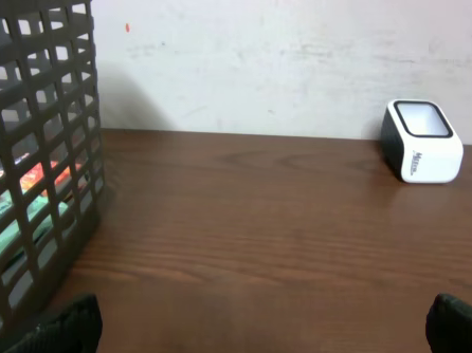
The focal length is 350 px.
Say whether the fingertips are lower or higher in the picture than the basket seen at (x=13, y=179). Lower.
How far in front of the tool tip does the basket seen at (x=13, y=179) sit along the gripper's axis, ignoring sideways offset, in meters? 0.115 meters.
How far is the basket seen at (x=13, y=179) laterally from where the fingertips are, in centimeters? 14.8 centimeters left.
